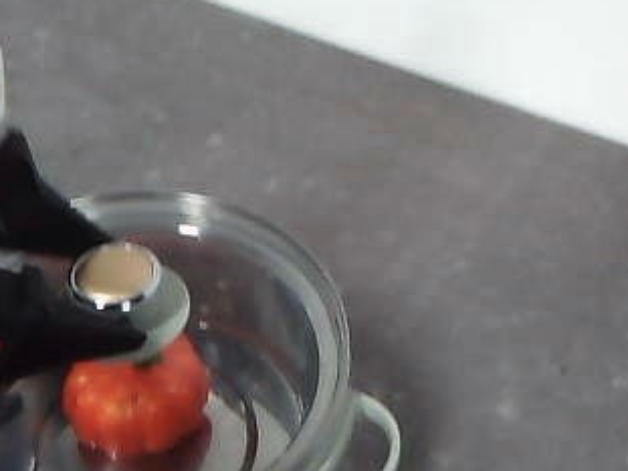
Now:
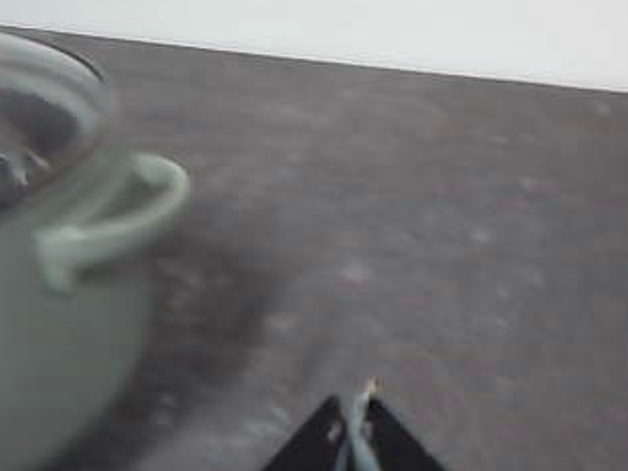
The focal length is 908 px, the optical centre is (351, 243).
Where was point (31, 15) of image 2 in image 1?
[244, 1]
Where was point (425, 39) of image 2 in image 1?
[607, 108]
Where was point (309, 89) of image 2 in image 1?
[490, 148]
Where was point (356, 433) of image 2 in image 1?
on the gripper
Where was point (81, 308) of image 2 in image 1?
out of view
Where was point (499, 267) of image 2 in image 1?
out of view
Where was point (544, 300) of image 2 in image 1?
out of view
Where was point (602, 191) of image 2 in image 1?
out of view
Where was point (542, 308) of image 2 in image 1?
out of view
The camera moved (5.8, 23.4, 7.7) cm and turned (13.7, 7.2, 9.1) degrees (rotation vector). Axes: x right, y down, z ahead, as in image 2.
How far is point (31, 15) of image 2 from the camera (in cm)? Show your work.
Same point in image 1: (244, 1)
Lens distortion: small
Without the rotation = (244, 1) rotated by (-13.7, -7.2, -9.1) degrees = (111, 249)
Shift in y = 249 - 15 = 234 px
Pixels from centre = 249 - 243 = 6 px
Depth = (focal length * move down - pixels from centre * move ahead) / shift = (908 * 23.4 - 6 * 7.7) / 234 = (21247.2 - 46.2) / 234 = 21201 / 234 = 90.6 cm
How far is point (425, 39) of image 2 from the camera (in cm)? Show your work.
Same point in image 1: (607, 108)
Lens distortion: small
Without the rotation = (607, 108) rotated by (-13.7, -7.2, -9.1) degrees = (479, 298)
Shift in y = 298 - 39 = 259 px
Pixels from centre = 298 - 243 = 55 px
Depth = (focal length * move down - pixels from centre * move ahead) / shift = (908 * 23.4 - 55 * 7.7) / 259 = (21247.2 - 423.5) / 259 = 20823.7 / 259 = 80.4 cm
